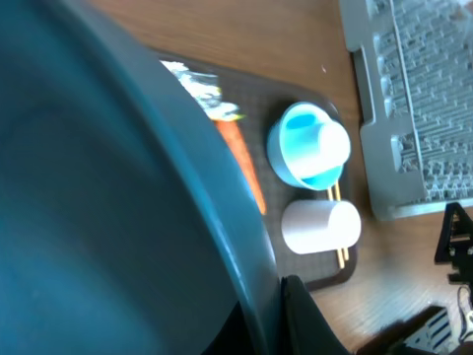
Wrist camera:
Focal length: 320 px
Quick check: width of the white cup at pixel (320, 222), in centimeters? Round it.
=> 6 centimeters
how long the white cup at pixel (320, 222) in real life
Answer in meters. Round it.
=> 0.10 meters
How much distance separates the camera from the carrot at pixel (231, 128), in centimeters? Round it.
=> 39 centimeters
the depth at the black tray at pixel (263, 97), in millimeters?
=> 461 millimeters
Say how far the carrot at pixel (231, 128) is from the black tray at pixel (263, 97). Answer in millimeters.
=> 102 millimeters
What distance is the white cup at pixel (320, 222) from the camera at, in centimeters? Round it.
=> 40 centimeters
